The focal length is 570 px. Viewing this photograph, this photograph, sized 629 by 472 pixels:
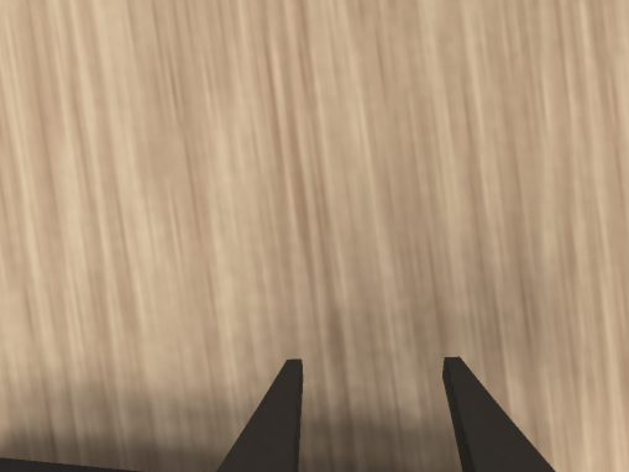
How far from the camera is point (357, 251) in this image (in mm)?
189

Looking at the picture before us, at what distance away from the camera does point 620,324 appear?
183mm

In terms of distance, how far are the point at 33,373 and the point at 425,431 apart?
0.447ft

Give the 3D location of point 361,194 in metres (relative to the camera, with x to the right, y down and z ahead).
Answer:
(0.016, -0.014, 0.188)

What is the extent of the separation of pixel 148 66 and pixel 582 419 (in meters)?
0.187

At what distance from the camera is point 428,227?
0.187 m

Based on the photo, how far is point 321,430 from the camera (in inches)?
7.61

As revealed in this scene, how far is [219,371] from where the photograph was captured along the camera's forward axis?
195 millimetres

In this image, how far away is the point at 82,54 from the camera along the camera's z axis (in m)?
0.193

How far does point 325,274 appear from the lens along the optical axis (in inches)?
7.50

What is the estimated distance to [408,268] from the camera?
0.617ft

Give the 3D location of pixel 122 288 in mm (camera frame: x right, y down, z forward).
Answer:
(-65, 18, 196)

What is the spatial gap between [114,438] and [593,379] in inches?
6.46

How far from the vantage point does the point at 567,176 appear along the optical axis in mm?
182

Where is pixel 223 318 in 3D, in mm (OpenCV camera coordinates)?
(-31, 28, 194)
